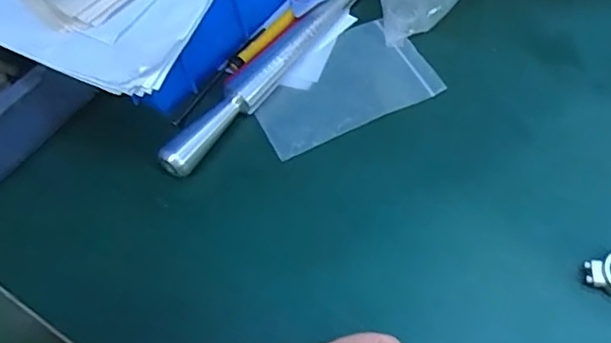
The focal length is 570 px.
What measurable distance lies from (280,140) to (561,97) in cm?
19.4

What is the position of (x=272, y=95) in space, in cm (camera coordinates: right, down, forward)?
(-2.1, -5.2, 39.0)

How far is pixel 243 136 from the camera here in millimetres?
378

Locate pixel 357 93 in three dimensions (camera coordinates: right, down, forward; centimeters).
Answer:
(3.6, -5.3, 38.6)

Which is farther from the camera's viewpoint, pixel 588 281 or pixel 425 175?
pixel 425 175

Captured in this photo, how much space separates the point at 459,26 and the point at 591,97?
0.347 ft

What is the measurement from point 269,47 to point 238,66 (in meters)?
0.03

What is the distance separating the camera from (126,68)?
0.29 m

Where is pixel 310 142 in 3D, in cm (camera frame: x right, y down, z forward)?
(0.4, -1.9, 36.7)

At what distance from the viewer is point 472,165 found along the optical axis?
349 millimetres

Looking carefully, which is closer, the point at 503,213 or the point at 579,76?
the point at 503,213

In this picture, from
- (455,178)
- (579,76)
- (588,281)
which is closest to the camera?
(588,281)

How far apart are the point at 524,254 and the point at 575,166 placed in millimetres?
74

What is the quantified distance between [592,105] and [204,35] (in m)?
0.26

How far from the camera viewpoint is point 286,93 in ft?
1.29

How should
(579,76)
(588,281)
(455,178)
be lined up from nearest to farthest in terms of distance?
1. (588,281)
2. (455,178)
3. (579,76)

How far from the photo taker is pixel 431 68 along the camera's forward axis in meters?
0.39

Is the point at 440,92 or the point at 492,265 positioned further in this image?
the point at 440,92

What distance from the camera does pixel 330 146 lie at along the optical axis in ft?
1.20

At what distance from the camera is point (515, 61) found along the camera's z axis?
15.32 inches

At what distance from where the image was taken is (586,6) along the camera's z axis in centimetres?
41.2

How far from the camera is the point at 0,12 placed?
0.32 m

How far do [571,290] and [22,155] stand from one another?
337 mm
